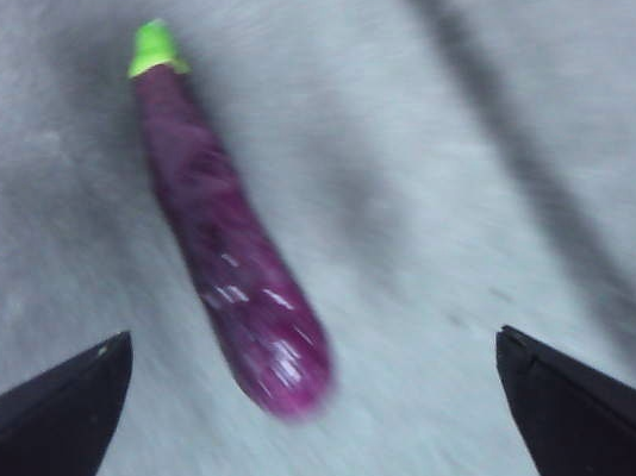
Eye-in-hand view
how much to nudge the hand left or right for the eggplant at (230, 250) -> Left 32 millimeters
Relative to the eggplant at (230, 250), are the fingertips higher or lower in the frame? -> Lower
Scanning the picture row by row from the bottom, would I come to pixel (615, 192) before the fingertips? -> No
